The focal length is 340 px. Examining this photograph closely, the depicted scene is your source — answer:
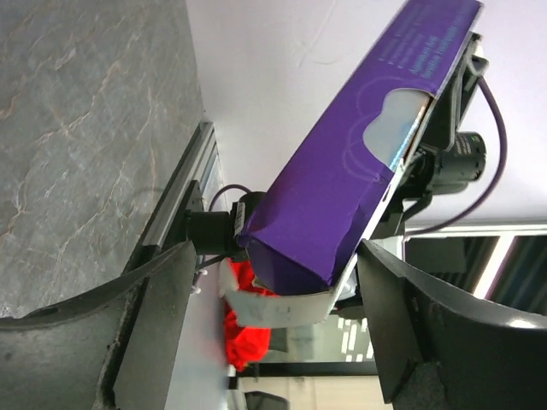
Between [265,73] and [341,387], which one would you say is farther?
[341,387]

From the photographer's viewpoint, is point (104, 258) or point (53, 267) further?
point (104, 258)

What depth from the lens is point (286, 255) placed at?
0.127 metres

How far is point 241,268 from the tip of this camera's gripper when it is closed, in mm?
642

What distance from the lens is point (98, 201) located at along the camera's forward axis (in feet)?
0.899

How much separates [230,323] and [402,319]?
0.670 m

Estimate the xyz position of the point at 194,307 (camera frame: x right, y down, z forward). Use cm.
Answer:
(-13.3, 16.0, 53.1)

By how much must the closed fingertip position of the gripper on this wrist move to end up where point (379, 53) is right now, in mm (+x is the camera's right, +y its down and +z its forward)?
(53, -96, 18)

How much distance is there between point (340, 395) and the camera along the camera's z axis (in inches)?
153.60

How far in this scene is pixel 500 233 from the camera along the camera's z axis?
2.784ft

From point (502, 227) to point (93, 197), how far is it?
0.914 m

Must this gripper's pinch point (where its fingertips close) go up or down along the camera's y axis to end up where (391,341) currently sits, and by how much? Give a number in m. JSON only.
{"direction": "down", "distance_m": 0.023}

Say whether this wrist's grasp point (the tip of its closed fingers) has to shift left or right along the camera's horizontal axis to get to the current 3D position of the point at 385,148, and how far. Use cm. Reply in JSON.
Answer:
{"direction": "right", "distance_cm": 4.7}

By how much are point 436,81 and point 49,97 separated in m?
0.235

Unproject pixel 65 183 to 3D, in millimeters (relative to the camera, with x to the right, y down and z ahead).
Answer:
(-149, -16, 233)

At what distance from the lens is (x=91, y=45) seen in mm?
270

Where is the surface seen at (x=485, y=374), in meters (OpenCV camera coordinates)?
(0.036, 0.030, 0.058)

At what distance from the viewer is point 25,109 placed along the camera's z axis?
198 mm

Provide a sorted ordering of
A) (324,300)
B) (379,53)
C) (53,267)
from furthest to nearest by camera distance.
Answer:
(53,267) → (379,53) → (324,300)

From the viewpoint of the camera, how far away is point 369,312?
0.125 metres

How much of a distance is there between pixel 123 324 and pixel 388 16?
0.655 m

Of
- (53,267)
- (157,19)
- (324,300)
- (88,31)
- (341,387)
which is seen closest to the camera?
(324,300)

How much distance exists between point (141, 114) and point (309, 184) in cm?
28.7

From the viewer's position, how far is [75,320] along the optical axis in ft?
0.215

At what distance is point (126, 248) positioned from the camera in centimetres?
31.9

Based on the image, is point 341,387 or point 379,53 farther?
point 341,387

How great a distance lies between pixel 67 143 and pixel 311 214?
0.654ft
